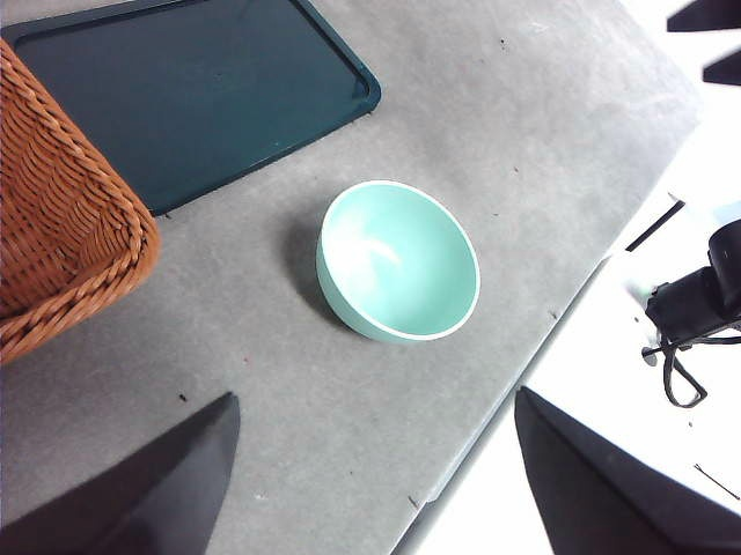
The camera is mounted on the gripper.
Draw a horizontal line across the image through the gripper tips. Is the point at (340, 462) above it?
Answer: No
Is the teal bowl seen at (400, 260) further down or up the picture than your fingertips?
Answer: Up
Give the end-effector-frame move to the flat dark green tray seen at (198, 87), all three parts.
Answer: Left by 139 mm, up by 67 mm, forward by 324 mm
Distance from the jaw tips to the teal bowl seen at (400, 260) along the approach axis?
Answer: Approx. 292 mm
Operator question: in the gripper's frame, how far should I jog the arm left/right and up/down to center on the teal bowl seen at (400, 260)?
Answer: Right by 15 mm, down by 62 mm
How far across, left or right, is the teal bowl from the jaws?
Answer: Right by 15 mm
